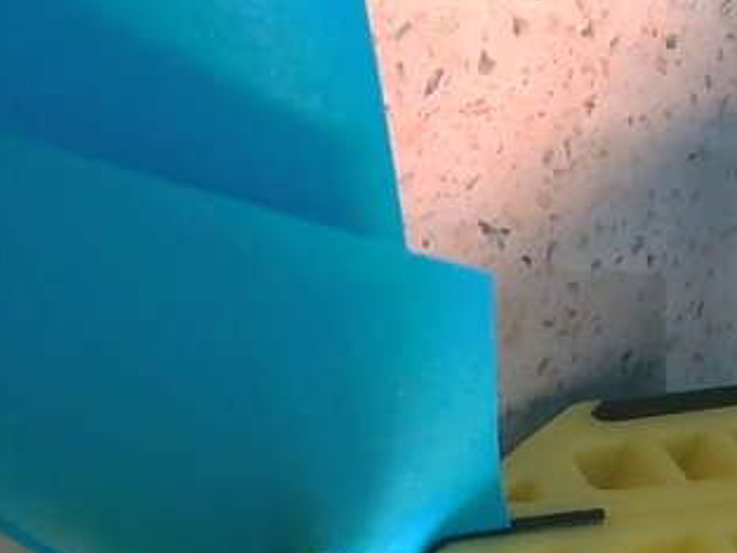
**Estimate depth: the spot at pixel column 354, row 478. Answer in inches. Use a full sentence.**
The distance from the camera to the spot at pixel column 354, row 478 is 3.8 in.

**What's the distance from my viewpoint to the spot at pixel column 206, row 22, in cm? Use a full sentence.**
The distance from the camera to the spot at pixel column 206, row 22 is 7.8 cm.

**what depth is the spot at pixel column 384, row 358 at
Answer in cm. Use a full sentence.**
Seen from the camera, the spot at pixel column 384, row 358 lies at a depth of 9.1 cm.

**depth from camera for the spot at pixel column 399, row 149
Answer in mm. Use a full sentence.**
Seen from the camera, the spot at pixel column 399, row 149 lies at a depth of 106 mm.

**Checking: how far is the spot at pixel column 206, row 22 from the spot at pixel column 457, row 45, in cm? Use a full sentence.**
The distance of the spot at pixel column 206, row 22 from the spot at pixel column 457, row 45 is about 3.9 cm.

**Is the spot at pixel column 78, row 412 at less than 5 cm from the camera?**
Nope.

